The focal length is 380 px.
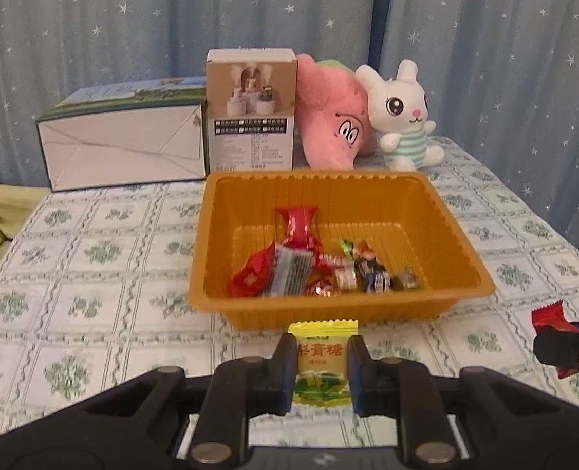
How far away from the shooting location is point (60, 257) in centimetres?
41.3

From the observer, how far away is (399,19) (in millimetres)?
647

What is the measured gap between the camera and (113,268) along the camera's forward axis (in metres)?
0.40

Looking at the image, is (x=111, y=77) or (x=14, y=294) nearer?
(x=14, y=294)

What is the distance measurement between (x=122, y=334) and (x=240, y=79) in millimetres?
373

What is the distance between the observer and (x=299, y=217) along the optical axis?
432 millimetres

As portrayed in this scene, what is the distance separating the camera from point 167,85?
0.59 metres

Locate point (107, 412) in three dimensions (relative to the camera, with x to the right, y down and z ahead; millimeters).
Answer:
(-43, 40, 75)

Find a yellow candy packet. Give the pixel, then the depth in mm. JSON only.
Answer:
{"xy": [321, 365], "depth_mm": 137}

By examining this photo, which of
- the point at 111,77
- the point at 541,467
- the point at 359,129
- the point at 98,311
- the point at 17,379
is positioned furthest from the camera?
the point at 111,77

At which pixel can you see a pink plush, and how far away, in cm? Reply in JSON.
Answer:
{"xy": [335, 121], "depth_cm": 57.7}

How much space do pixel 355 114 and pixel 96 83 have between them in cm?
65.8

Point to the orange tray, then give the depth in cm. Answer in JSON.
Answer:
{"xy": [459, 255], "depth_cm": 36.1}

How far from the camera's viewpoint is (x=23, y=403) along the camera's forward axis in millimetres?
256

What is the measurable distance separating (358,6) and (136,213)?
1.794 feet

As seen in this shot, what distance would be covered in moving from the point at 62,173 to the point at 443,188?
610 mm

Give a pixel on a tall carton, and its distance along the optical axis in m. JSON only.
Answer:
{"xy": [250, 116], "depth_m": 0.549}

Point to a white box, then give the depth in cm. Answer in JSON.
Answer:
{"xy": [125, 147], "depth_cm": 52.4}

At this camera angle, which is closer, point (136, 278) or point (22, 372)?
point (22, 372)

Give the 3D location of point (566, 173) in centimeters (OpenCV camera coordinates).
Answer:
(72.6, -17.3, 81.4)

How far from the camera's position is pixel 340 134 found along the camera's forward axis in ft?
1.89

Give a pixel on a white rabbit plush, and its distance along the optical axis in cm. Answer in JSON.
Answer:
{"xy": [402, 116], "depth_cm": 54.9}

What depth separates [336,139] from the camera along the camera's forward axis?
569mm
